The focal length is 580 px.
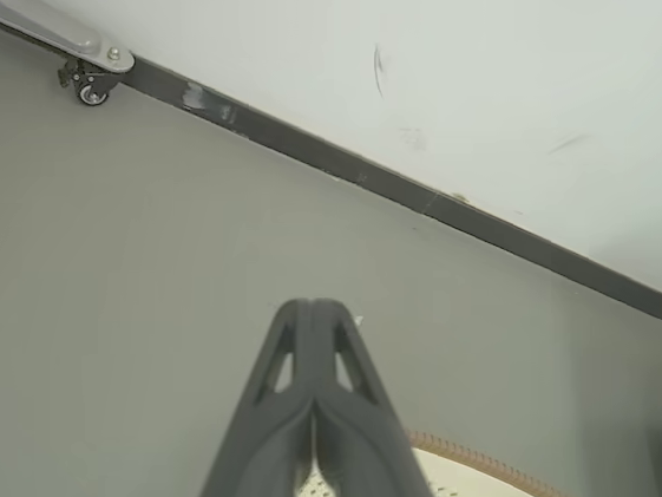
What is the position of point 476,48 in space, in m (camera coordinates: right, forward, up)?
(0.164, 0.652, 0.226)

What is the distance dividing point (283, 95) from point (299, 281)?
0.802ft

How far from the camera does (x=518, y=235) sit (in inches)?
33.14

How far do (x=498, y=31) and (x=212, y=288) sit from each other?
0.421m

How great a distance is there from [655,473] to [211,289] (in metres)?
0.586

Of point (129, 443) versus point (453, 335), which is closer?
point (129, 443)

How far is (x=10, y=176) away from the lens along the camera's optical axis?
60.5 cm

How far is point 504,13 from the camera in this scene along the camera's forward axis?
0.617 metres

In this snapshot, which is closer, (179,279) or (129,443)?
(129,443)

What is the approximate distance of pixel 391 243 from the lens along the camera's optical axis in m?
0.773

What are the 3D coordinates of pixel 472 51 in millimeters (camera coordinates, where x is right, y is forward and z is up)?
(161, 655, 224)

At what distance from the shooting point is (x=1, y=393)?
18.77 inches

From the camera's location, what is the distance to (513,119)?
710 mm

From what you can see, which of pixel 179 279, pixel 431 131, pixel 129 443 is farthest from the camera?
pixel 431 131

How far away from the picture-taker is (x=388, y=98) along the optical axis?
28.26 inches

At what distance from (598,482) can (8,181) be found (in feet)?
2.423

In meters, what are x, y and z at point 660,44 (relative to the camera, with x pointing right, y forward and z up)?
(0.353, 0.613, 0.219)

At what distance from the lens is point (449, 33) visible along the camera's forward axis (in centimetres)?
64.5

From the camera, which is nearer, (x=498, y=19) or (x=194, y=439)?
(x=194, y=439)

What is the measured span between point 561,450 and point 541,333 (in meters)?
0.161

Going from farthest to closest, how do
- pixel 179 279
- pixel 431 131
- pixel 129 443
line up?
1. pixel 431 131
2. pixel 179 279
3. pixel 129 443

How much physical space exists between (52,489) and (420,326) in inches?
16.78

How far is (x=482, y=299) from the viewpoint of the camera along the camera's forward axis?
0.780 meters
